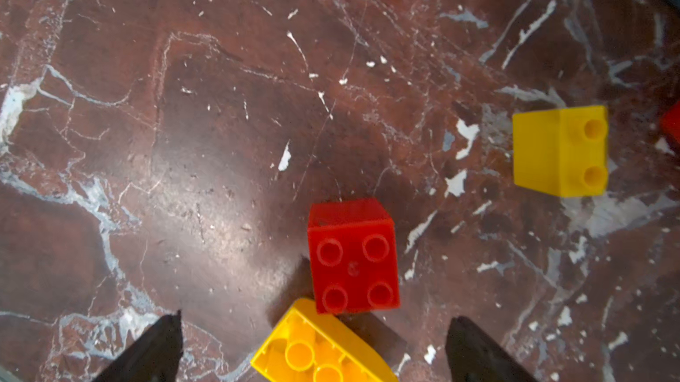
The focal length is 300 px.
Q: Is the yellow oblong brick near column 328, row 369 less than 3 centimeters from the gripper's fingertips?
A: No
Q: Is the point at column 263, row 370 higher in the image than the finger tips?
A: No.
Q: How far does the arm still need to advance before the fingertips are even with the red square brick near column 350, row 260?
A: Looks like 2.0 centimeters.
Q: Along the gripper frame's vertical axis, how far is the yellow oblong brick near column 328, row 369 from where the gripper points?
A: Shift 5.0 centimeters down.
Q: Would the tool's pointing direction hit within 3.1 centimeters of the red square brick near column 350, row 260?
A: Yes
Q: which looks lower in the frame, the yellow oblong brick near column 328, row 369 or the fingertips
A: The yellow oblong brick near column 328, row 369 is lower in the frame.
